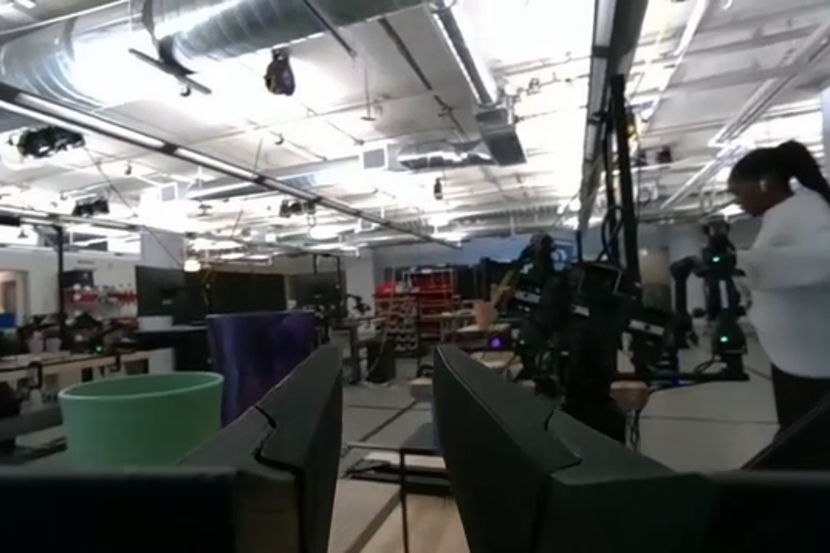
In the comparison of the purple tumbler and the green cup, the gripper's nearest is the green cup.
